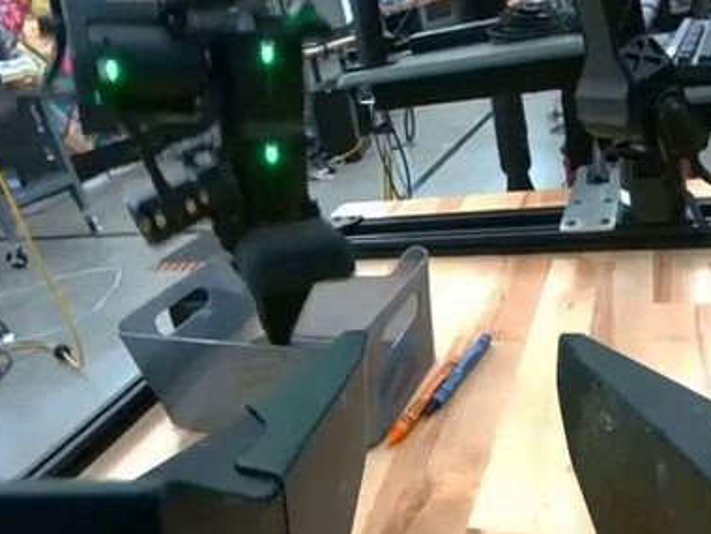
Question: Could you figure out which of the point at (36, 433) and the point at (637, 355) is farther away?
Answer: The point at (36, 433)

Question: Depth reading at the point at (515, 491)?
Answer: Approximately 31.6 centimeters

Question: The point at (266, 373) — depth?
Answer: Approximately 37.0 centimeters

Question: How far away does the point at (491, 169) sit from the point where this was shot?
Answer: Approximately 350.2 centimeters

Question: Would you say the point at (539, 81) sits under 200 centimeters away from the camera?
Answer: Yes

Question: The point at (64, 278) — depth?
Answer: Approximately 357.2 centimeters

